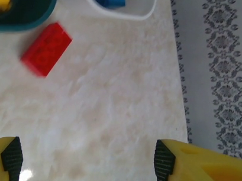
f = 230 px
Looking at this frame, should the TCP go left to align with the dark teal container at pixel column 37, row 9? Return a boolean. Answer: true
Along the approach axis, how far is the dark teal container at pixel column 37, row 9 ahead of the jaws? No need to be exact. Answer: around 0.17 m
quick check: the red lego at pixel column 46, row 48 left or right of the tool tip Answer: left
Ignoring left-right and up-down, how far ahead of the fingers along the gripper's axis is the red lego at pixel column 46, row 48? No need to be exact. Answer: around 0.19 m
